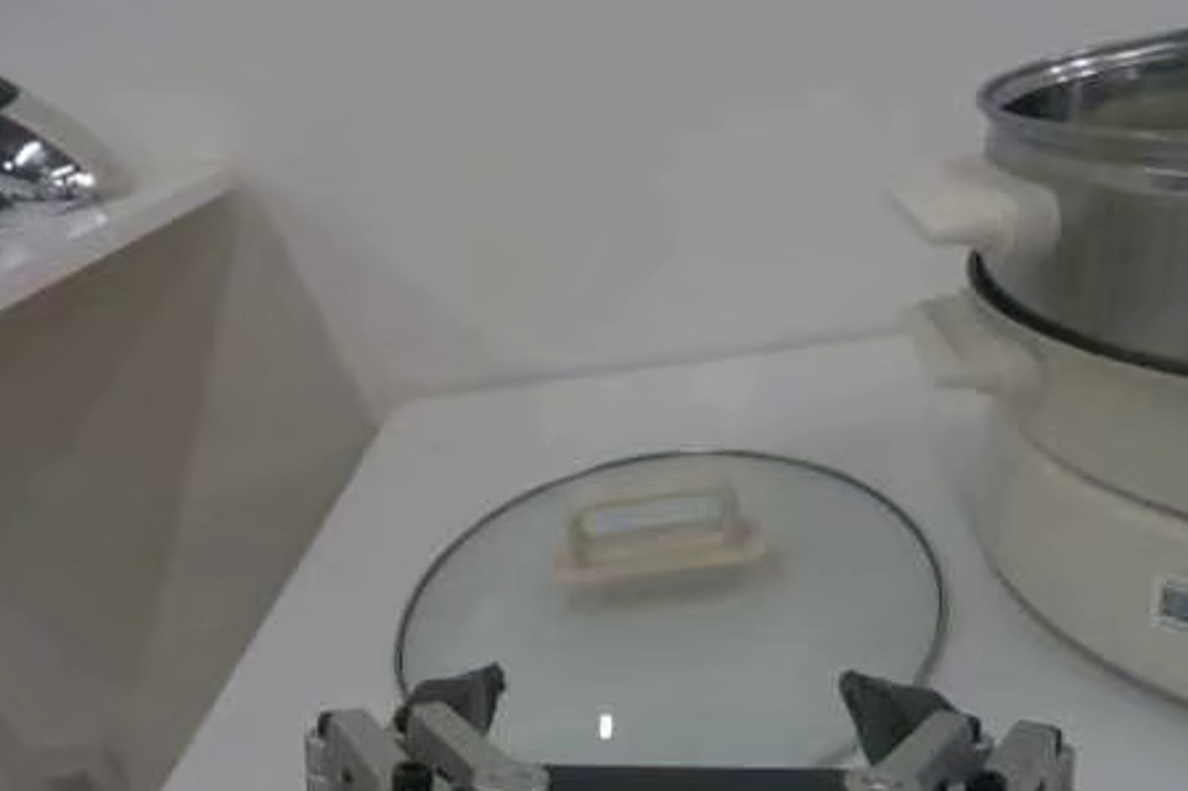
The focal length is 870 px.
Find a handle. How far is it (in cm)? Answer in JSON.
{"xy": [969, 358], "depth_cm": 34.8}
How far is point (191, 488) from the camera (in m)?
0.804
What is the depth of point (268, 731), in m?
0.406
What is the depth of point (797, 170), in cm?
64.6
